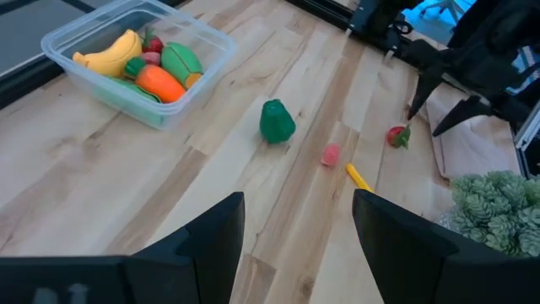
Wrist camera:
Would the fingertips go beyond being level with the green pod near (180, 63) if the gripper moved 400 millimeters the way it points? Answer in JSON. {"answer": true}
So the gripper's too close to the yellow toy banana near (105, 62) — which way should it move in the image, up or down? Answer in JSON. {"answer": "down"}
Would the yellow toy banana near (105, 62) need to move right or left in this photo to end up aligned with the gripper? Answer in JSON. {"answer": "right"}
